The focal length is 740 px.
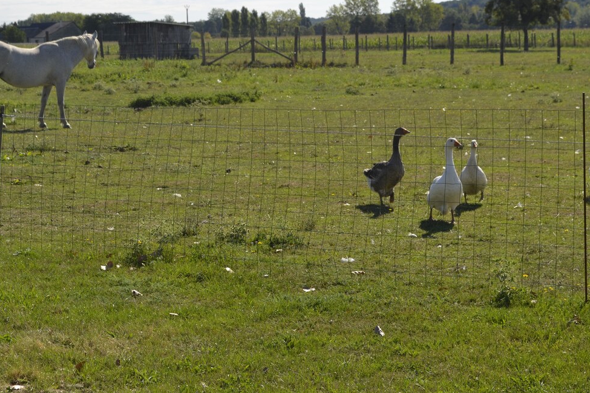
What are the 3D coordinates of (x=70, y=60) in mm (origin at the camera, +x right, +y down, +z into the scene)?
(-6247, -3797, 20474)

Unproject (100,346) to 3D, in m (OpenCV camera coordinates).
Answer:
(-1.57, 1.21, 5.97)

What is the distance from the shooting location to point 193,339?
20.2ft

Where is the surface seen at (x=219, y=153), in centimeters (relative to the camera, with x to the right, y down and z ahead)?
(-150, -85, 1478)

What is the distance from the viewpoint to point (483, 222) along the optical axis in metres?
9.84

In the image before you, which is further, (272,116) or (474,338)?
(272,116)

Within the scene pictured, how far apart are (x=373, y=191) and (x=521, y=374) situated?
5.62 meters

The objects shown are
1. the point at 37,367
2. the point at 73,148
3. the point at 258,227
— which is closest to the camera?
the point at 37,367

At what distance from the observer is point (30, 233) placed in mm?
9191

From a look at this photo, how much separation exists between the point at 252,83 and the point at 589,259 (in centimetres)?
2087

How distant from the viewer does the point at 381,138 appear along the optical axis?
630 inches

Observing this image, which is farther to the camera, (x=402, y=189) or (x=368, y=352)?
(x=402, y=189)

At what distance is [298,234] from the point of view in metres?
9.07

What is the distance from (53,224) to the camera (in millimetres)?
9660

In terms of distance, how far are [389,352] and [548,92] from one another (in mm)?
19651

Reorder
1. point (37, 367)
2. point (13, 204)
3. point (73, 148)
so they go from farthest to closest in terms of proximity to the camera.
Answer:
point (73, 148), point (13, 204), point (37, 367)

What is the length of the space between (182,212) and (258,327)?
13.9 feet

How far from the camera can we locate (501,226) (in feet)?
31.8

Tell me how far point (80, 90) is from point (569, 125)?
17033 mm

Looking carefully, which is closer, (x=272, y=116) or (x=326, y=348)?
(x=326, y=348)

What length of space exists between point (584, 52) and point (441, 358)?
4531 centimetres

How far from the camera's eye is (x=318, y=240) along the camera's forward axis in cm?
903

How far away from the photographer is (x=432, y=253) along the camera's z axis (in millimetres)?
8568
